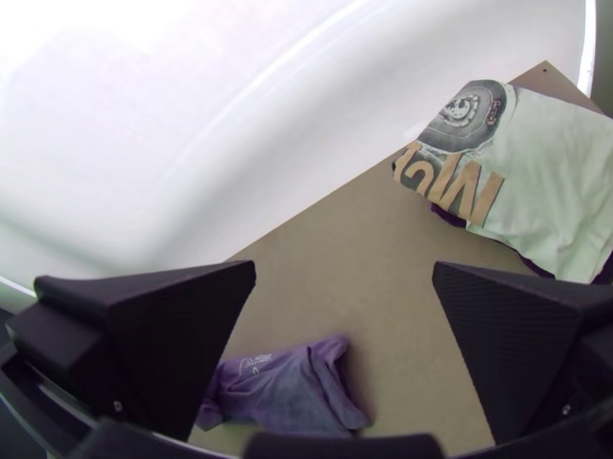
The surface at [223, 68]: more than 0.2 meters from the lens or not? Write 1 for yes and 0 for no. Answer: 1
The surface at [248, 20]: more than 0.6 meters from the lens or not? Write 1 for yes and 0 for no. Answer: 0
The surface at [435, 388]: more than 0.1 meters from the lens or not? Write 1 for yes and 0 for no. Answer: 1
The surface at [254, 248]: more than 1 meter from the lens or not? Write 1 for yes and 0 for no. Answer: 0
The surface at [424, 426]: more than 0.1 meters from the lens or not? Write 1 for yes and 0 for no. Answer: 1
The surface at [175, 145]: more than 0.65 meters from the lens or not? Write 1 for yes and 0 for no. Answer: 0
